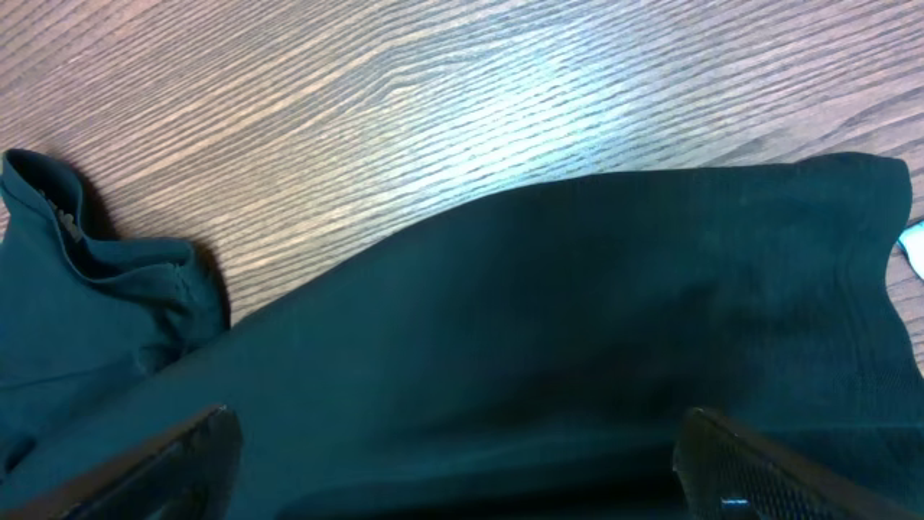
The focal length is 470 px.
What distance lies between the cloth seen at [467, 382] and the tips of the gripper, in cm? The gap is 14.1 cm.
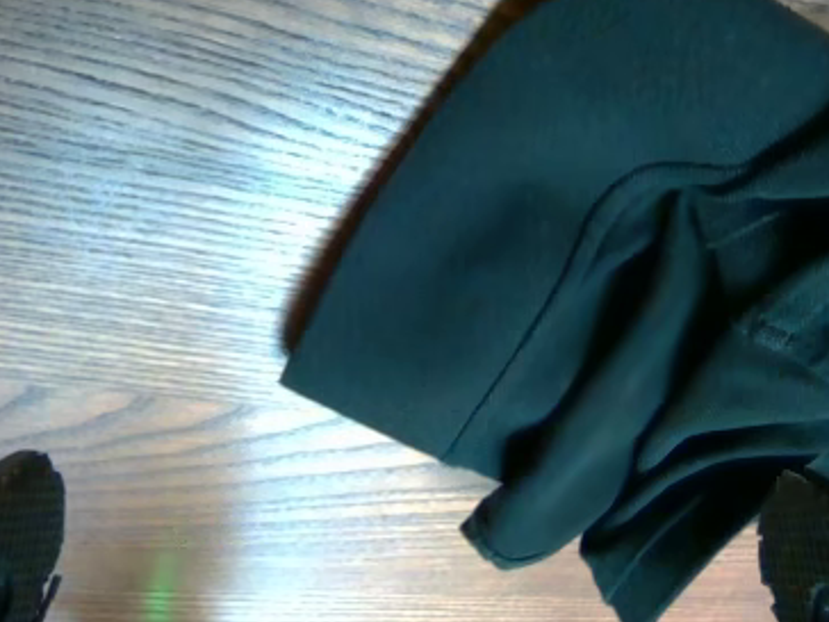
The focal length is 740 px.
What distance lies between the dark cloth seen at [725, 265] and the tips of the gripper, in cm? The gap is 14.3 cm.
